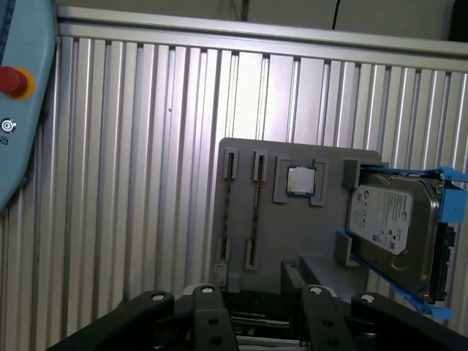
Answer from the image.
To grasp the CPU, the gripper must open about three centimetres.
The nearer to the camera, of the drive and the ram, is the drive.
Seen from the camera, the CPU lies at a depth of thirty-five centimetres.
